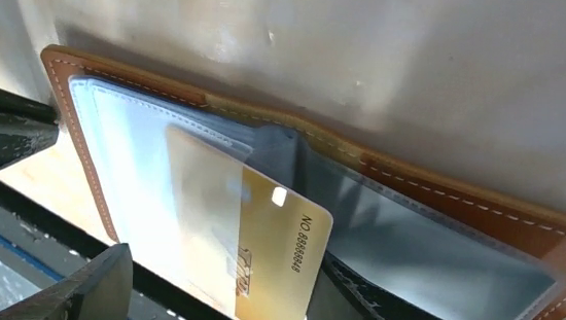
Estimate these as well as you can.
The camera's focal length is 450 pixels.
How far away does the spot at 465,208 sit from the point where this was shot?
Somewhere near 4.2 in.
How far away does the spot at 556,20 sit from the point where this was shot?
Somewhere near 3.1 in.
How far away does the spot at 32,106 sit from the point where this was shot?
Somewhere near 6.1 in.
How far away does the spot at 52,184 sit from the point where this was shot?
Somewhere near 8.7 in.
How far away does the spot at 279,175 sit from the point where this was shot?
Somewhere near 4.5 in.
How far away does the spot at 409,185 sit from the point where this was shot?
Somewhere near 4.3 in.
